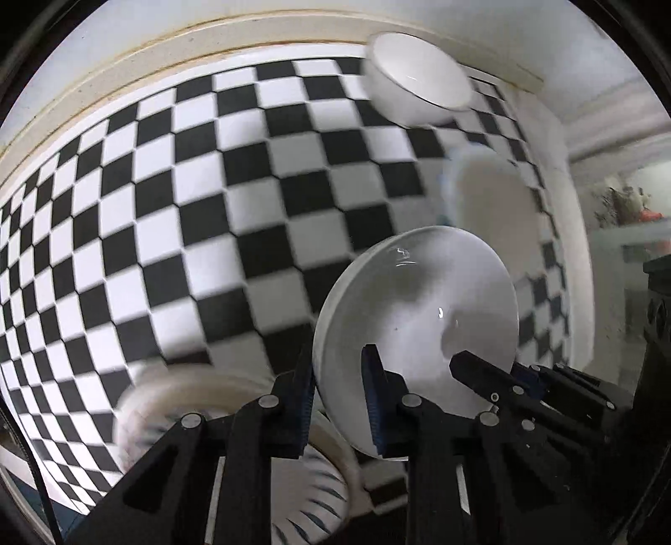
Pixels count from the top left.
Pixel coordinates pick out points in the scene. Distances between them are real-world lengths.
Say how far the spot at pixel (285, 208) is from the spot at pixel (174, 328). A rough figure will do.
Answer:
about 0.14 meters
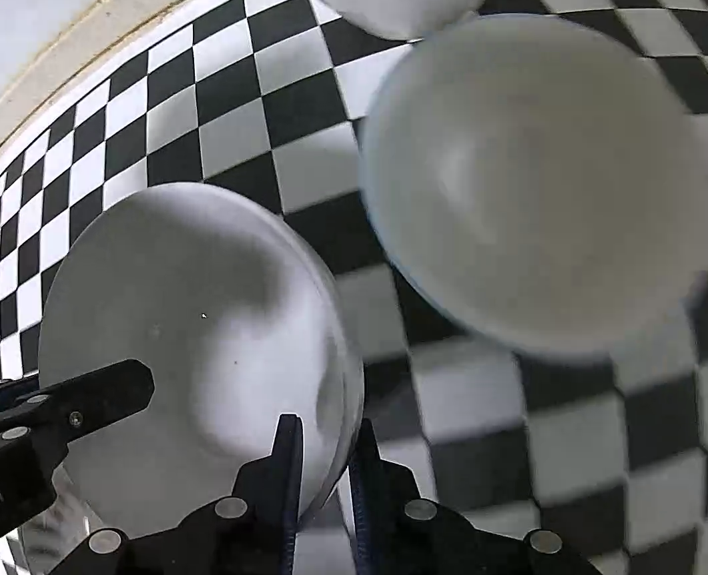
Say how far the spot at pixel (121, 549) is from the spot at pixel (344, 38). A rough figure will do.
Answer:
about 0.25 meters
